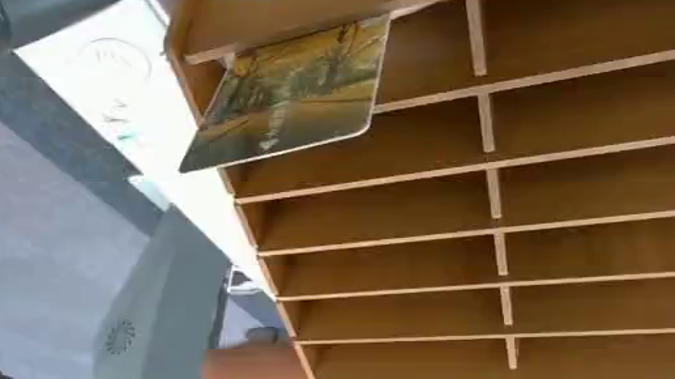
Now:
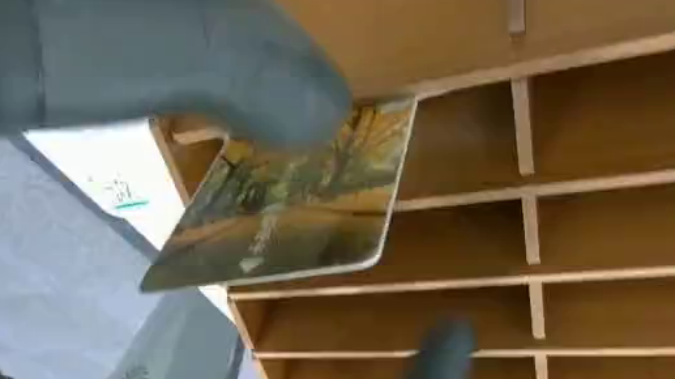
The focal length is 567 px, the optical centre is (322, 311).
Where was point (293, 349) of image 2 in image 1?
[292, 246]
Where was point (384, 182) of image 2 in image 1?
[368, 78]
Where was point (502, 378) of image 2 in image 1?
[467, 257]
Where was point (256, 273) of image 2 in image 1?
[274, 149]
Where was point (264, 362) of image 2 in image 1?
[267, 261]
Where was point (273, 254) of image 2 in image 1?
[285, 135]
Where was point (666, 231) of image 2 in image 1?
[594, 119]
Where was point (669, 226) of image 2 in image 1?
[596, 115]
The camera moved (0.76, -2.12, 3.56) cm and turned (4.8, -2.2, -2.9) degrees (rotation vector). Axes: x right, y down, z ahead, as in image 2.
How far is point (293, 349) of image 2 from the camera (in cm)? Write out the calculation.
Match in image 1: (292, 246)
Lens distortion: small
Corrected for the turn = (292, 246) rotated by (-4.8, 2.2, 2.9) degrees = (316, 293)
Shift in y = 293 - 349 = -56 px
Pixels from centre = 293 - 311 = -18 px
Depth = (focal length * move down - pixels from centre * move ahead) / shift = (567 * (-2.12) - (-18) * 3.56) / (-56) = (-1202.04 - (-64.08)) / (-56) = -1137.96 / (-56) = 20.3 cm
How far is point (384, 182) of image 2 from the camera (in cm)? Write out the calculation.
Match in image 1: (368, 78)
Lens distortion: small
Corrected for the turn = (368, 78) rotated by (-4.8, 2.2, 2.9) degrees = (399, 134)
Shift in y = 134 - 182 = -48 px
Pixels from centre = 134 - 311 = -177 px
Depth = (focal length * move down - pixels from centre * move ahead) / shift = (567 * (-2.12) - (-177) * 3.56) / (-48) = (-1202.04 - (-630.12)) / (-48) = -571.92 / (-48) = 11.9 cm
